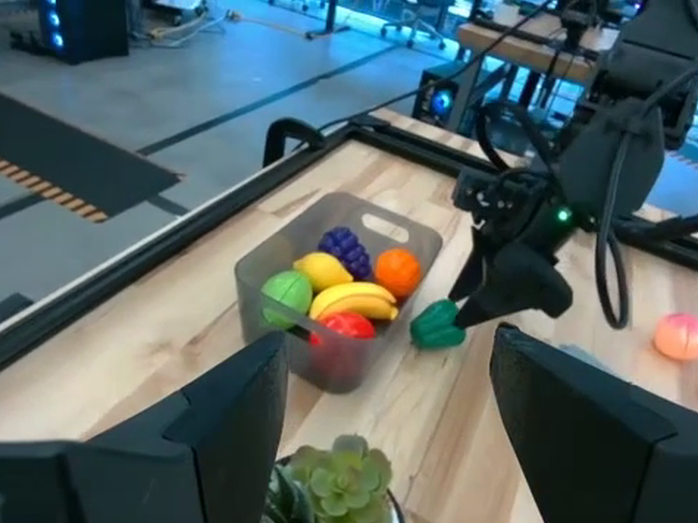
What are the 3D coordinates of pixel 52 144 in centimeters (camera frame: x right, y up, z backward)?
(-144.4, 56.8, -228.3)

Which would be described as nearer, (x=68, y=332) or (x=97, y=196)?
(x=68, y=332)

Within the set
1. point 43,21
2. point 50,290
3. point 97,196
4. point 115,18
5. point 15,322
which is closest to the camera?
point 15,322

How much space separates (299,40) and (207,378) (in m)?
4.856

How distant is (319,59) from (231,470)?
442.7 centimetres

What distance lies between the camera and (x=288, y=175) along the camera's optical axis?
69.9cm

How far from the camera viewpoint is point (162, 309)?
459 mm

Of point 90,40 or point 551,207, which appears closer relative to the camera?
point 551,207

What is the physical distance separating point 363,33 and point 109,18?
107.80 inches

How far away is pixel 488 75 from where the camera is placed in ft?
9.014

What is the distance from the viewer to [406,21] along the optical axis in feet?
16.575

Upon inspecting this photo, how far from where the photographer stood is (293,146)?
2.613 ft

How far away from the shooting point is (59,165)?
7.075 feet

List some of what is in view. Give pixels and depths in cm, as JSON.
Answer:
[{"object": "dark green toy pepper", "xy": [438, 326], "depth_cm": 46.9}, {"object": "pink-orange fruit", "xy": [681, 337], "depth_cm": 52.6}, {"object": "tupperware", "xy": [341, 365], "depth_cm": 38.8}]

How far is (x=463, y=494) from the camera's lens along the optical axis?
368mm

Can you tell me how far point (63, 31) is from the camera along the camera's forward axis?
2981 mm

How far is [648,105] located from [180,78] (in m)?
3.414

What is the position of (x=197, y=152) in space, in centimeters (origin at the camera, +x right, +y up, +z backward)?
(-79.5, 57.4, -248.9)
